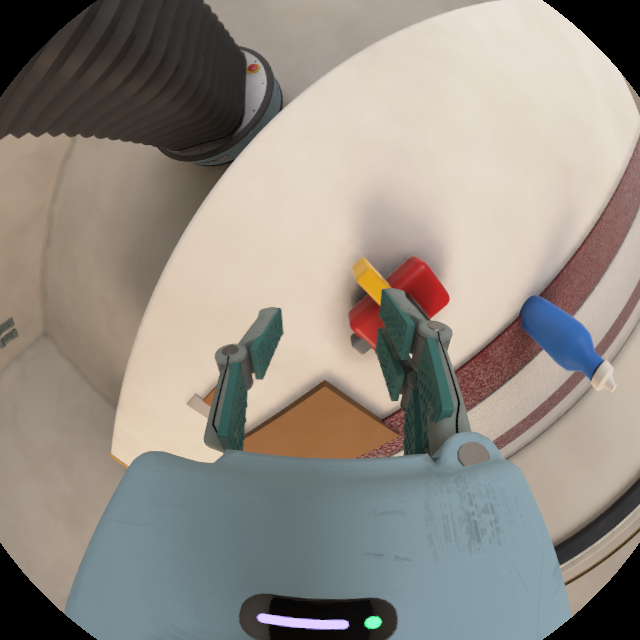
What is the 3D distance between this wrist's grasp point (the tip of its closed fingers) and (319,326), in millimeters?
167

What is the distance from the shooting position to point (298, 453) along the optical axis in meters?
0.422

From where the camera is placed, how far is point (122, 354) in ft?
4.359

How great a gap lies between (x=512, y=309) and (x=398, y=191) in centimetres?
25.0

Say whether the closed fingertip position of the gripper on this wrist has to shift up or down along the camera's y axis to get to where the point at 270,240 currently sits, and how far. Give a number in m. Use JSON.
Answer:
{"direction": "up", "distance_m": 0.096}

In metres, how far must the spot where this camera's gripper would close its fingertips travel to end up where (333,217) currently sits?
0.156

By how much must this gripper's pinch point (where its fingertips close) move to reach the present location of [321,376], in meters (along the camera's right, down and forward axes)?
(-0.004, 0.075, 0.207)

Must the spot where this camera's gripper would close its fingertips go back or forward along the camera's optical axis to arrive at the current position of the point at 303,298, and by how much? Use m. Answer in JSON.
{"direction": "forward", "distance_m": 0.149}

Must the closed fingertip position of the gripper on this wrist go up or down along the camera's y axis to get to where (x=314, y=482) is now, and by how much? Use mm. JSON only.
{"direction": "down", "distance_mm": 19}

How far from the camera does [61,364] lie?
135.2 cm

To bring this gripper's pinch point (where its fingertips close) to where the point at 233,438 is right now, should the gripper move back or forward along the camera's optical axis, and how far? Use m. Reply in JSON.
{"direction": "back", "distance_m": 0.068}

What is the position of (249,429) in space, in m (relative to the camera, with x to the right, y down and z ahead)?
(-0.138, 0.214, 0.412)

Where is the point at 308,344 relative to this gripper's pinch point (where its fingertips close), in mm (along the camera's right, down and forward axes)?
(-21, 25, 180)

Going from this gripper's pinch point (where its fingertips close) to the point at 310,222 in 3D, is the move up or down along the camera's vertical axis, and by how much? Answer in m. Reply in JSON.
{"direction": "up", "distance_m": 0.112}

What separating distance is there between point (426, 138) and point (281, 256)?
0.707 ft

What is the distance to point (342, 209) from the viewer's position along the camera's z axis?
229 millimetres

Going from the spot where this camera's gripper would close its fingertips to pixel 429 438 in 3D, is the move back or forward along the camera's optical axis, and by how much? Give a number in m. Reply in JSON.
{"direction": "back", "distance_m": 0.078}

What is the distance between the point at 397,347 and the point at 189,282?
0.272m

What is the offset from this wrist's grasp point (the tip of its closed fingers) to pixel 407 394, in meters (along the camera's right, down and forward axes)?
(0.034, 0.026, -0.031)

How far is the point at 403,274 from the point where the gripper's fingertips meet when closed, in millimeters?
137
